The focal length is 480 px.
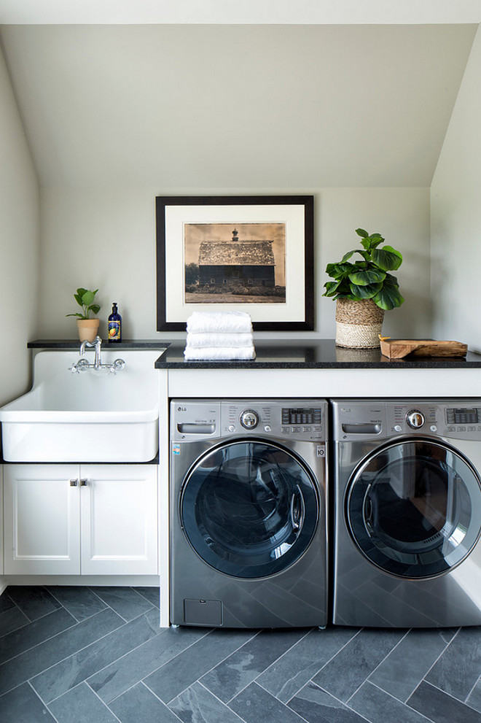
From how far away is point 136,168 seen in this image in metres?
2.60

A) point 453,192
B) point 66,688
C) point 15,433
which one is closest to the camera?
point 66,688

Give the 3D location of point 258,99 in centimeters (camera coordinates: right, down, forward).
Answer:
(9, -128, 235)

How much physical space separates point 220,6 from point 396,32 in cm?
79

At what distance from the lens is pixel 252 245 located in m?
2.67

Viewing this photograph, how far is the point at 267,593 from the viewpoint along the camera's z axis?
1.86m

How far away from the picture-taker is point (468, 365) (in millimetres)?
1857

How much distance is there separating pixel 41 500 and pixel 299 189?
80.6 inches

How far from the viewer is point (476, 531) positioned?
1.86 meters

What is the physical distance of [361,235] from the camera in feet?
7.70

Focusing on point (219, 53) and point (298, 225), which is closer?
point (219, 53)

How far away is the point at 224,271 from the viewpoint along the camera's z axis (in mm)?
2676

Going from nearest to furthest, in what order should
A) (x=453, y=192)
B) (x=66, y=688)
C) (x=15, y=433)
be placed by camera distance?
1. (x=66, y=688)
2. (x=15, y=433)
3. (x=453, y=192)

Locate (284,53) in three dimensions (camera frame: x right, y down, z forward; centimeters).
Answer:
(20, -140, 219)

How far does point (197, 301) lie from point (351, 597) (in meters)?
1.64

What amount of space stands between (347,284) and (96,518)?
154 cm

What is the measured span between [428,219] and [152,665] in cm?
252

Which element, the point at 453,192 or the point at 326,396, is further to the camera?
the point at 453,192

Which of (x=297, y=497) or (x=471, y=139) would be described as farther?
(x=471, y=139)

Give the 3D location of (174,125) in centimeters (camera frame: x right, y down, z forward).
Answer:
(-33, -119, 244)

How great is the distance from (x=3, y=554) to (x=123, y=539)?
52cm

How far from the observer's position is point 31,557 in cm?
207

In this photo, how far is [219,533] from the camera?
72.9 inches
